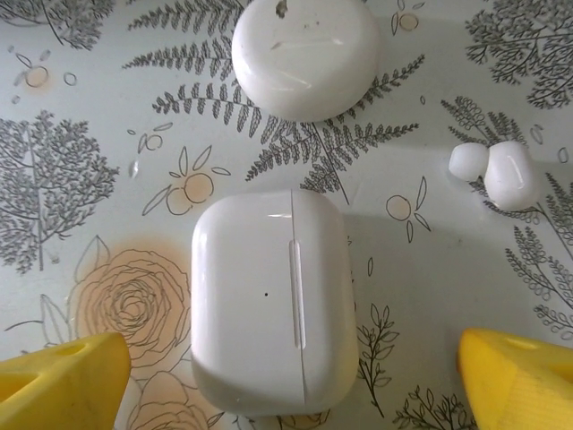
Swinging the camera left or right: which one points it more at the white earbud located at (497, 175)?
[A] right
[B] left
A
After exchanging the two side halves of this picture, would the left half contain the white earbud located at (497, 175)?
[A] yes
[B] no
A
